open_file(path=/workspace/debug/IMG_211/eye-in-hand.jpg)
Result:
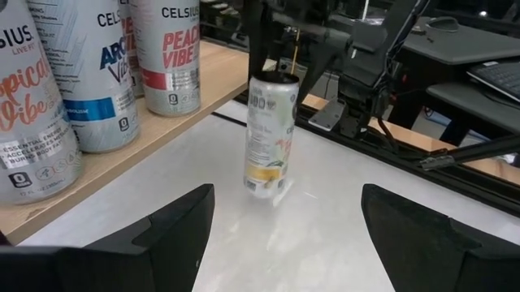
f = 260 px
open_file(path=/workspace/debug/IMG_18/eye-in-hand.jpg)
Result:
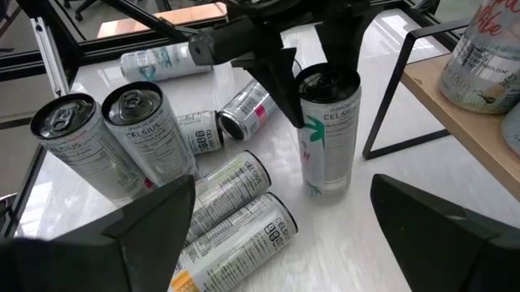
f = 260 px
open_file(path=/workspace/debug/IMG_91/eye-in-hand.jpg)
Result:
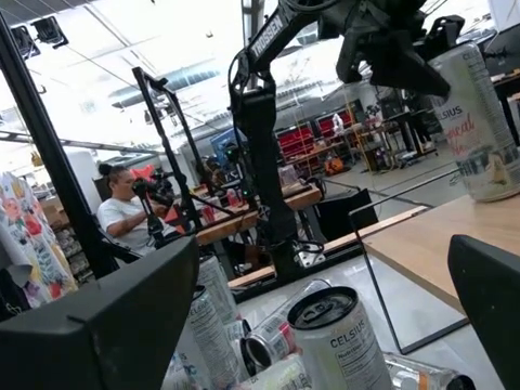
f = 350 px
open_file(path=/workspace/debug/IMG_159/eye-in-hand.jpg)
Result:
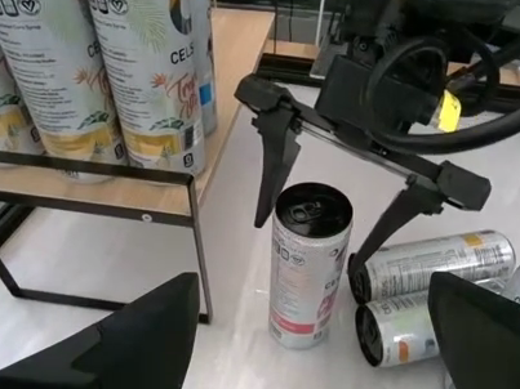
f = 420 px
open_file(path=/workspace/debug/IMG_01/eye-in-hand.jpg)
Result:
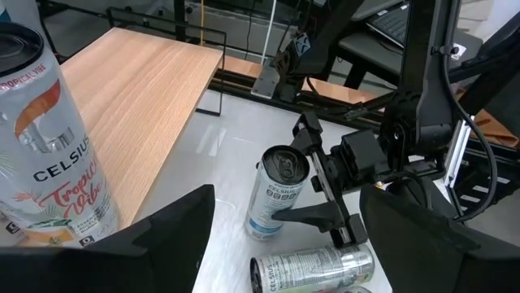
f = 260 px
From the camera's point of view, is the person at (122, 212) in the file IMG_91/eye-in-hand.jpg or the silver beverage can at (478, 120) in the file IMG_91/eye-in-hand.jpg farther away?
person
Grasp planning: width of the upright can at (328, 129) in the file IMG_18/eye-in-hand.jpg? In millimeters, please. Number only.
53
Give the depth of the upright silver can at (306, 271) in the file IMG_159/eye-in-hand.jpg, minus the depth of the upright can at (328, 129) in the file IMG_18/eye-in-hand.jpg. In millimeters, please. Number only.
74
